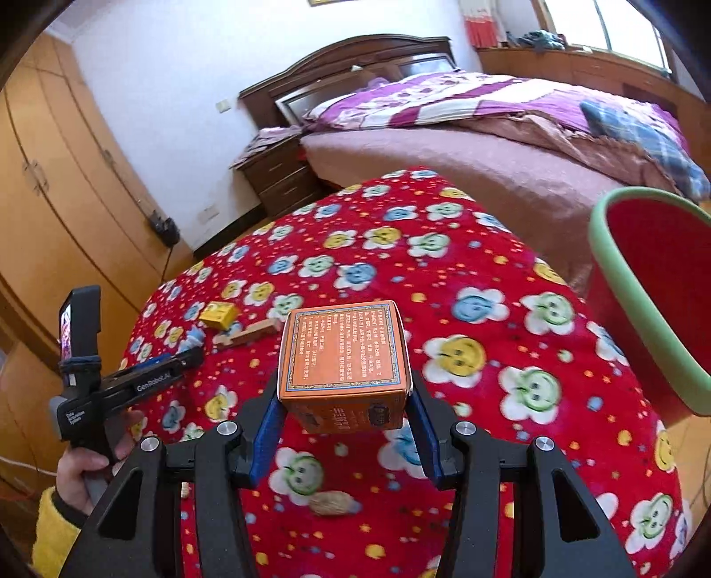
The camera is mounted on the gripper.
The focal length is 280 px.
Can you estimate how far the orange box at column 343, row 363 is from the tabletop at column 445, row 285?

About 130 mm, straight-line.

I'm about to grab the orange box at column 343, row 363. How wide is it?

Just about 49 mm.

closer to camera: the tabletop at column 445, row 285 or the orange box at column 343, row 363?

The nearer one is the orange box.

